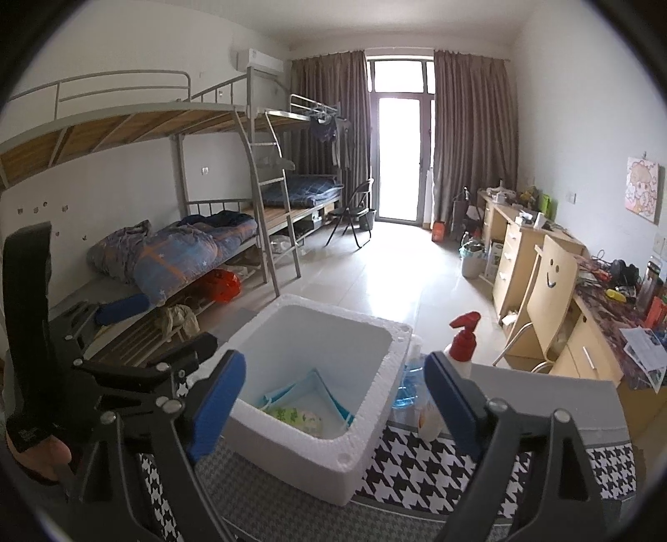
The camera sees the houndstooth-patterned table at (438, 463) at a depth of 0.26 metres.
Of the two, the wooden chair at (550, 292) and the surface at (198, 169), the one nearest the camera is the wooden chair at (550, 292).
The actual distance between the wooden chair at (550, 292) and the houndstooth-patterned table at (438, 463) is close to 0.98 metres.
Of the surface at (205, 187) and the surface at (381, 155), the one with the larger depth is the surface at (381, 155).
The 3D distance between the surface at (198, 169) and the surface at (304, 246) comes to 1.54 metres.
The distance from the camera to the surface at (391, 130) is 3.18 metres.
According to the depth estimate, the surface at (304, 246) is 2.99 metres from the camera.
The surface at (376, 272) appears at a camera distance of 2.42 metres.
